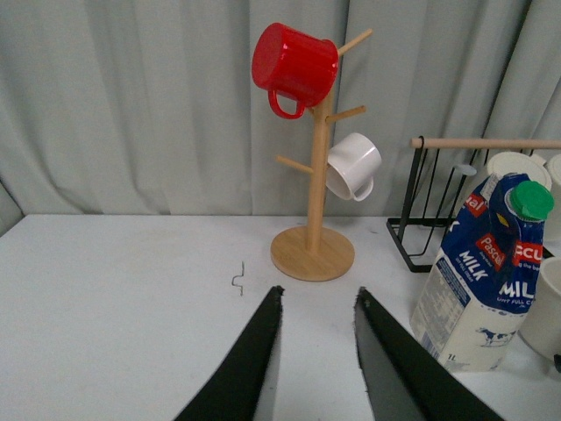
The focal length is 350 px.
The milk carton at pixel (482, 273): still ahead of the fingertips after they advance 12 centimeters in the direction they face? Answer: Yes.
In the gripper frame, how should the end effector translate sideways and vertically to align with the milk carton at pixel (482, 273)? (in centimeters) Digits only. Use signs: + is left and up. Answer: (-17.1, -12.9)
